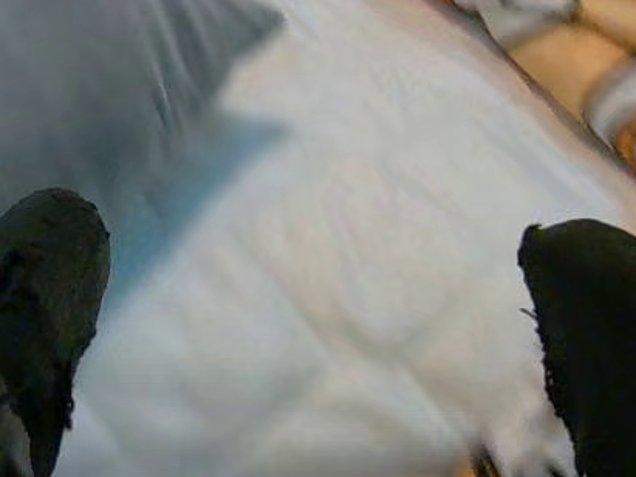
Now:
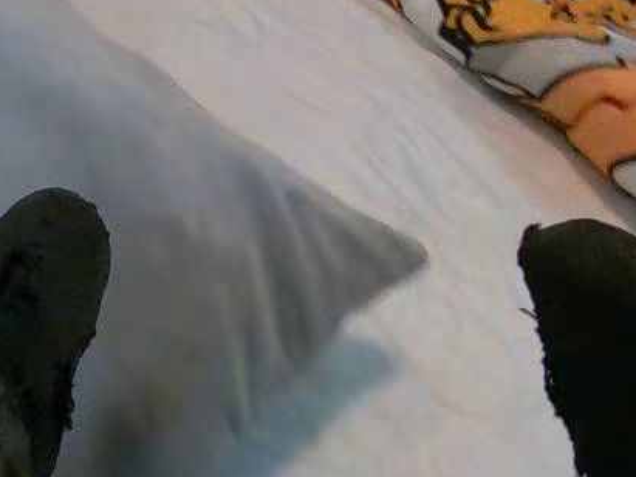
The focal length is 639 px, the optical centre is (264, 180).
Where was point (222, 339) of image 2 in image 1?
[139, 46]
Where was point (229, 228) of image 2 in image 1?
out of view
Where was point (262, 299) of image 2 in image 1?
[164, 27]
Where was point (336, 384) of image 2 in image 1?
[246, 148]
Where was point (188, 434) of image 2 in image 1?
[126, 105]
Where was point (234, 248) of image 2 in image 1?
out of view
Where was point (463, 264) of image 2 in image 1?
[337, 68]
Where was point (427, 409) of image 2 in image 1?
[316, 154]
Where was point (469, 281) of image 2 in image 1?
[343, 78]
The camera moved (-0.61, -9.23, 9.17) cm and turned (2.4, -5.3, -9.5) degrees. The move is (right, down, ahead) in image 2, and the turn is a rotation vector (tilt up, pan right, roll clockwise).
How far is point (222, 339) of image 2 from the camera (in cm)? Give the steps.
Same point in image 1: (139, 46)
Lens distortion: small
Without the rotation = (139, 46) rotated by (-2.4, 5.3, 9.5) degrees = (221, 62)
Parallax in y = 62 − 339 = -277 px
Pixels from centre = 62 − 180 = -118 px
Depth = (focal length × move down − pixels from centre × move ahead) ÷ parallax = (639 × (-9.23) − (-118) × 9.17) ÷ (-277) = (-5897.97 − (-1082.06)) ÷ (-277) = -4815.91 ÷ (-277) = 17.4 cm
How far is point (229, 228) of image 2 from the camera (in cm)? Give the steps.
Same point in image 1: out of view, so can't triangulate
Depth ≈ 18.1 cm
